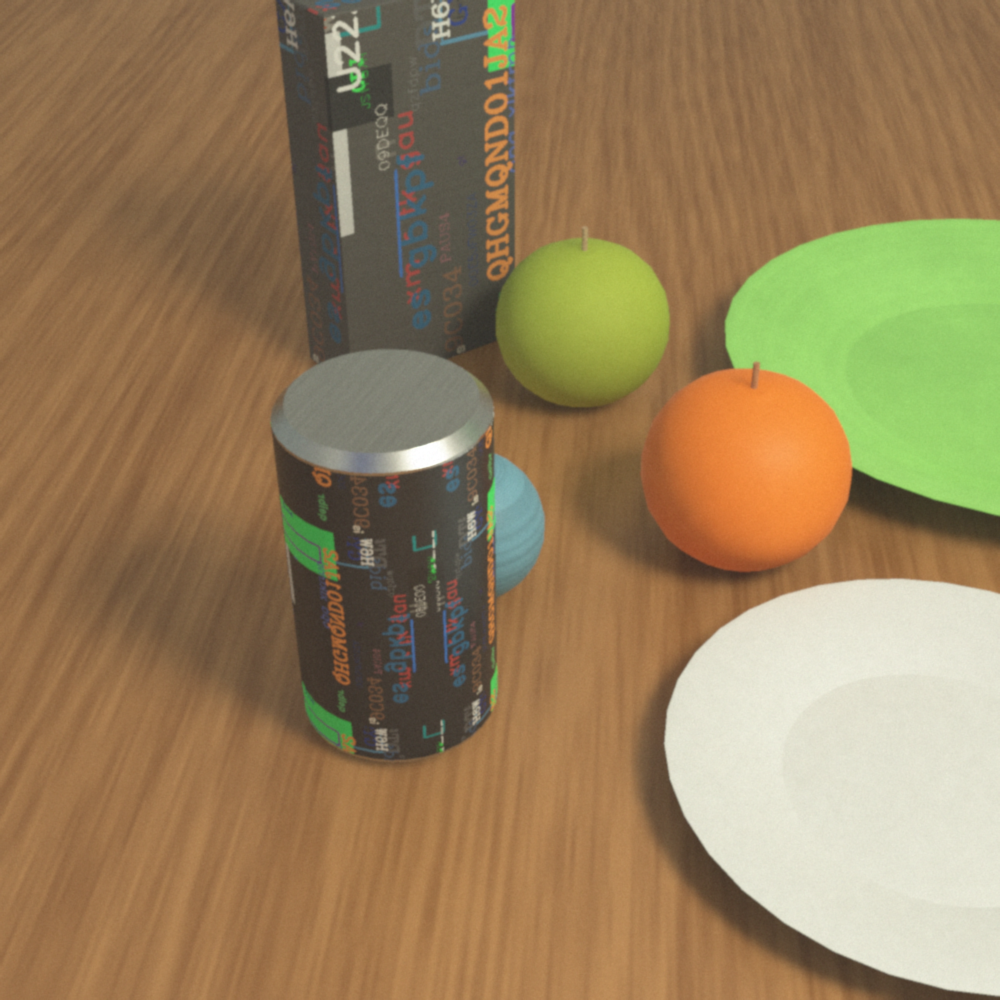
The vector from the can at 390,550 to the surface at 348,207 has a length of 23.9 centimeters.
Between the surface at 348,207 and the surface at 405,387, the one that lies farther from the camera is the surface at 348,207.
The scene depth at the can at 390,550 is 41.9 centimeters.
